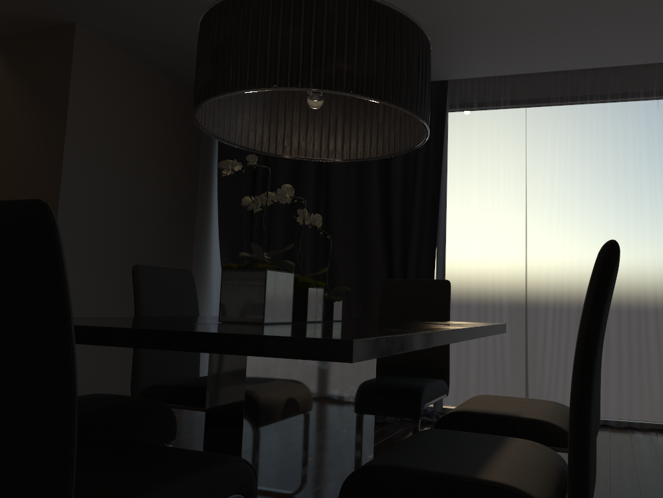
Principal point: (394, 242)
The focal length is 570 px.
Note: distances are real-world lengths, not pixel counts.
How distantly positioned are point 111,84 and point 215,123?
2.34 m

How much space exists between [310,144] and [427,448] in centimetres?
125

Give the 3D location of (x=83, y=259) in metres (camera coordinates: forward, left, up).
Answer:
(3.57, 1.95, -0.10)

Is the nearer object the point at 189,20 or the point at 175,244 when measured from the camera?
the point at 189,20

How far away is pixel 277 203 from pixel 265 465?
131 inches

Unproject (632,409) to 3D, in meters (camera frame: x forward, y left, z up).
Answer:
(4.09, -1.71, -1.19)

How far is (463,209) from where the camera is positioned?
4579 mm

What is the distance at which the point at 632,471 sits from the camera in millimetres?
2985

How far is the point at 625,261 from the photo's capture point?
422cm

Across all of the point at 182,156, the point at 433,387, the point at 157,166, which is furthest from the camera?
the point at 182,156

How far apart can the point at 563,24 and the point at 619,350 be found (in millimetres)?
2274

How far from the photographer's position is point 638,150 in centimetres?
428

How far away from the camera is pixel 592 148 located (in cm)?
437

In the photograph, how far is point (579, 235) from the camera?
4.26 meters

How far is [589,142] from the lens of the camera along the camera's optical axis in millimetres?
4384

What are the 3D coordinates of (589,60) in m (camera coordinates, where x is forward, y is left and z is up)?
(3.84, -1.32, 1.23)

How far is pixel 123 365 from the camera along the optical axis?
154 inches

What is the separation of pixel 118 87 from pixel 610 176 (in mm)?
3566

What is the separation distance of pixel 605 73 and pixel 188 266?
3.62 meters

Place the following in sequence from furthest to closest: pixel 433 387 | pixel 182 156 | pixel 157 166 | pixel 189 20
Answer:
1. pixel 182 156
2. pixel 157 166
3. pixel 189 20
4. pixel 433 387

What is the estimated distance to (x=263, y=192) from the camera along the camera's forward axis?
15.8ft

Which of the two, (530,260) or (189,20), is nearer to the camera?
(189,20)

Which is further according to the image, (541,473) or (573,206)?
(573,206)
